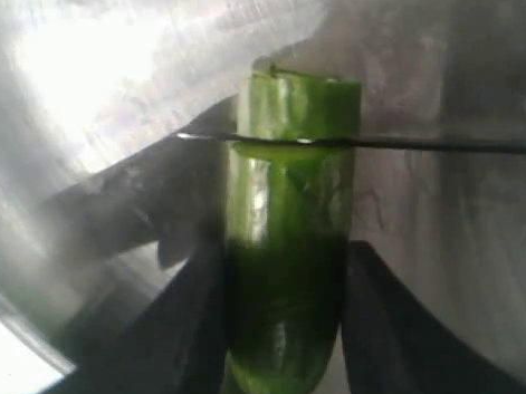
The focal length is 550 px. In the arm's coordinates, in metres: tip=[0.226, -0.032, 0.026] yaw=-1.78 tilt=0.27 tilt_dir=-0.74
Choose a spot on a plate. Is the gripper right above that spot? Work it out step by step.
Plate: pixel (79, 93)
Where the gripper would land: (284, 281)
Offset right in the image ≈ -0.043 m
Offset up in the image ≈ 0.040 m
Image right, in the arm's axes = (cos(yaw), sin(yaw)) = (cos(-1.78), sin(-1.78)) = (-0.208, -0.978)
Image up, in the arm's axes = (-sin(yaw), cos(yaw)) = (0.978, -0.208)
Move = offset right × image right + offset up × image up = -0.043 × (-0.208, -0.978) + 0.040 × (0.978, -0.208) = (0.048, 0.034) m
Target = tip + move = (0.226, -0.032) + (0.048, 0.034) = (0.274, 0.002) m
Length of the move = √(0.048² + 0.034²) = 0.059 m
Lined up (within 0.02 m)? 0.059 ≥ 0.02, so no
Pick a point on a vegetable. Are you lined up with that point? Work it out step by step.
Vegetable: pixel (289, 261)
Where the gripper would land: (284, 281)
Offset right in the image ≈ -0.002 m
Offset up in the image ≈ 0.011 m
Image right, in the arm's axes = (cos(yaw), sin(yaw)) = (cos(-1.78), sin(-1.78)) = (-0.208, -0.978)
Image up, in the arm's axes = (-sin(yaw), cos(yaw)) = (0.978, -0.208)
Move = offset right × image right + offset up × image up = -0.002 × (-0.208, -0.978) + 0.011 × (0.978, -0.208) = (0.011, 0.000) m
Target = tip + move = (0.226, -0.032) + (0.011, 0.000) = (0.237, -0.032) m
Length of the move = √(0.011² + 0.000²) = 0.011 m
Lined up (within 0.02 m)? 0.011 < 0.02, so yes
